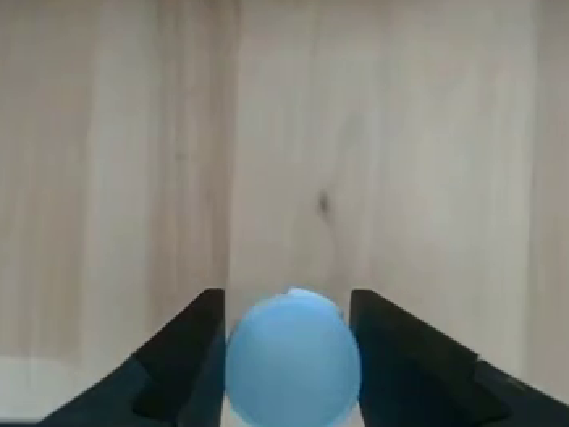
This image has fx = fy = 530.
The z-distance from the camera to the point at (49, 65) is 6.4 in.
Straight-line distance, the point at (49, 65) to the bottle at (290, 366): 5.0 in.
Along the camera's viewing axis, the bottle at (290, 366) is 3.7 in out.
